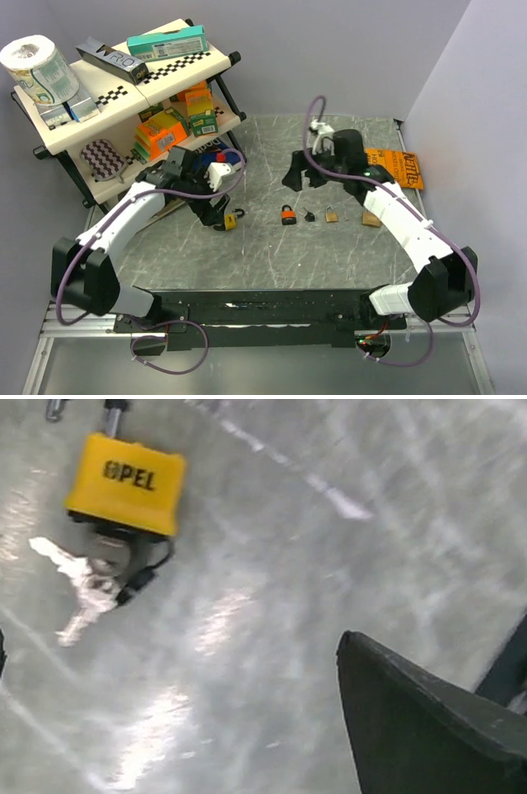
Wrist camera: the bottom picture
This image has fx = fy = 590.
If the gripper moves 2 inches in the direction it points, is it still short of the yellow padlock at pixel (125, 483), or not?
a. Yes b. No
a

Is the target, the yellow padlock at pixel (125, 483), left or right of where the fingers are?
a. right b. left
b

